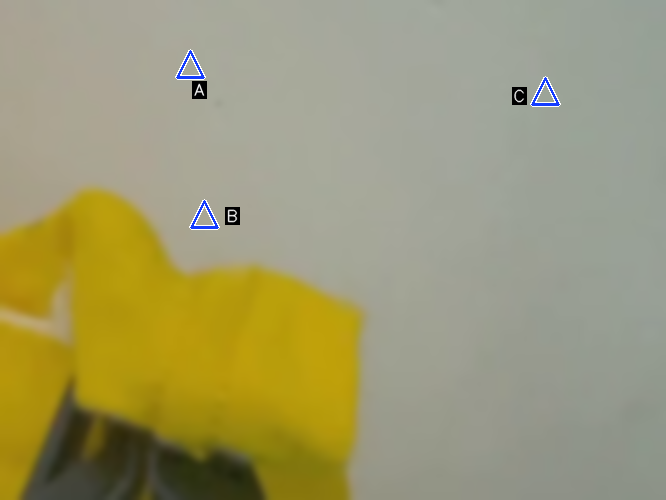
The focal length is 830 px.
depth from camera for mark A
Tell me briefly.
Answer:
Looks like 21.4 centimetres.
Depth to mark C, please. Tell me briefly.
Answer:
21.2 centimetres or so.
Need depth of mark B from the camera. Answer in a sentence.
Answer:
I'd estimate 22.8 centimetres.
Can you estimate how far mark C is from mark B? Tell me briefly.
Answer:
8.9 centimetres or so.
